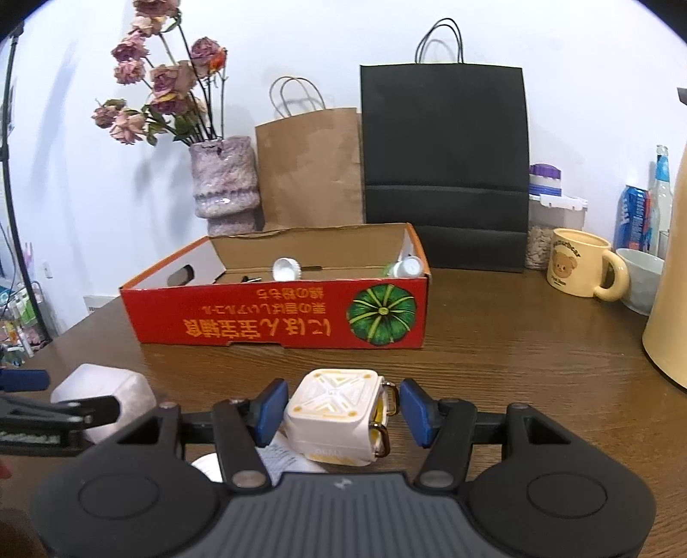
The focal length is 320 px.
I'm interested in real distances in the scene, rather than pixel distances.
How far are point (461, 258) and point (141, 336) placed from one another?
0.459 meters

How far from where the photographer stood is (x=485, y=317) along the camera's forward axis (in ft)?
1.089

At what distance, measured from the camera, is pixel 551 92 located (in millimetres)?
388

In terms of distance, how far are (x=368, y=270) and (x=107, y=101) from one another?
0.683 meters

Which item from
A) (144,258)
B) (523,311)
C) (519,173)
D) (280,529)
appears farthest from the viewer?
(144,258)

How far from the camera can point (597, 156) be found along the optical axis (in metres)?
0.411

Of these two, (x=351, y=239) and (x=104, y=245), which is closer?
(x=351, y=239)

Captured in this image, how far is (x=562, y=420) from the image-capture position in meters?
0.185

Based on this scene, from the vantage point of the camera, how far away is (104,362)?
0.294 m

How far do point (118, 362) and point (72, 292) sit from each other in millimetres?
1205

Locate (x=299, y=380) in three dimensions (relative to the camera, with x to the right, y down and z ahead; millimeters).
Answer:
(-38, 58, 260)

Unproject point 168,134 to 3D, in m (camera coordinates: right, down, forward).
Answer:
(-0.439, -0.438, 0.617)

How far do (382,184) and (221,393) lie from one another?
0.370 meters

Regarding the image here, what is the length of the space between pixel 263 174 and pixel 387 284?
43.3 cm

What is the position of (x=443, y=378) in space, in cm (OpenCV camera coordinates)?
(8.0, 5.5, 24.8)

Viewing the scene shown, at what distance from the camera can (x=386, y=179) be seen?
0.451 m

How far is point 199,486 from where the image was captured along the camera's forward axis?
50 mm

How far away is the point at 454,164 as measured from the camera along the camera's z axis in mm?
413

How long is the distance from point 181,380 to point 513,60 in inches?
27.57

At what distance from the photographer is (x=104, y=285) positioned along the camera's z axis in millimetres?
927

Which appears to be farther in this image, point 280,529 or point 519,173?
point 519,173

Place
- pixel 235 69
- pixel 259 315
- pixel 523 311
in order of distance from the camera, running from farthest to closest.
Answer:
pixel 235 69
pixel 523 311
pixel 259 315

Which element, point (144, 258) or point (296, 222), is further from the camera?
point (144, 258)
